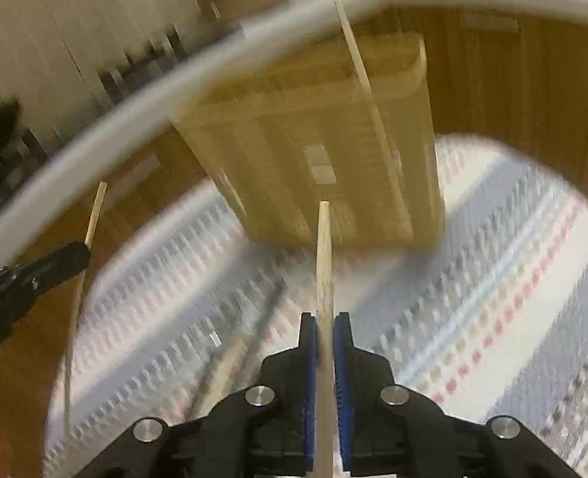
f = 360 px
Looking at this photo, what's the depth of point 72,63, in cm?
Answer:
82.6 centimeters.
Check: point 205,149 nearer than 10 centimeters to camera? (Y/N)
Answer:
N.
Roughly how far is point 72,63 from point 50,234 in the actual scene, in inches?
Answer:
26.7 inches.
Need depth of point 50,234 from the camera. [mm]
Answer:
476 millimeters.
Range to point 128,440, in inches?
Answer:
2.5 inches.
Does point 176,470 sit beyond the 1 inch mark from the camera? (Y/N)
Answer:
Y.
